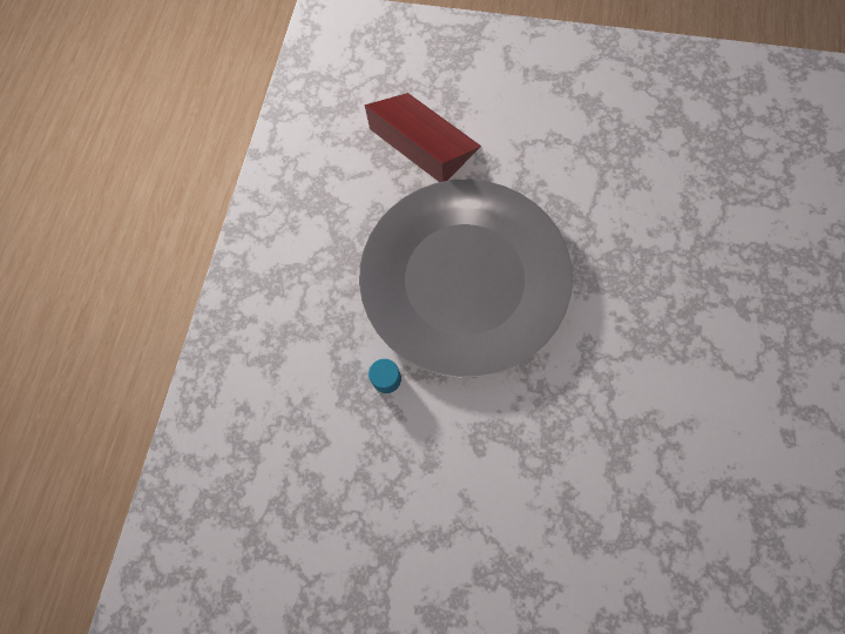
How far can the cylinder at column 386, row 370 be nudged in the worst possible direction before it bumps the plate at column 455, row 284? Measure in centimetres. About 1.0 centimetres.
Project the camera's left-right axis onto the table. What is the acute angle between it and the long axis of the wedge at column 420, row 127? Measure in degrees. About 42°.
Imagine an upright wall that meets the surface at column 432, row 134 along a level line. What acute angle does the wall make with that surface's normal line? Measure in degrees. About 33°.
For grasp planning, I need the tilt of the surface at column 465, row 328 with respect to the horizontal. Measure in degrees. About 0°.
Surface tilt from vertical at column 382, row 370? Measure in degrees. About 90°.
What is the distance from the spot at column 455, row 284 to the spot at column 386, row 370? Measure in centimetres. About 13.5 centimetres.
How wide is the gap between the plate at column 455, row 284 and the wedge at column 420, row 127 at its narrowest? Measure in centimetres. About 0.8 centimetres.
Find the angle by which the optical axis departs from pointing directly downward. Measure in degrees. About 18°.
